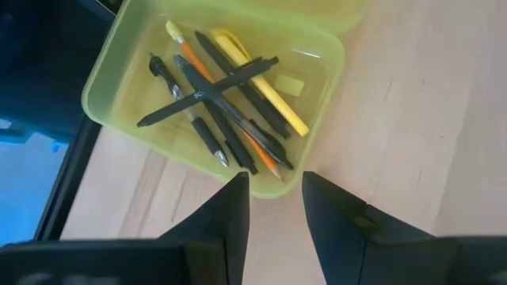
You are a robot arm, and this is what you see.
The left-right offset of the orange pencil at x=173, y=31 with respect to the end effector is 9cm left.
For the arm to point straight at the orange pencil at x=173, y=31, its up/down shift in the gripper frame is 7cm up.
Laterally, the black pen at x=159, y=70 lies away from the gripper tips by 10cm left.
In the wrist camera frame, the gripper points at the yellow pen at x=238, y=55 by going up.
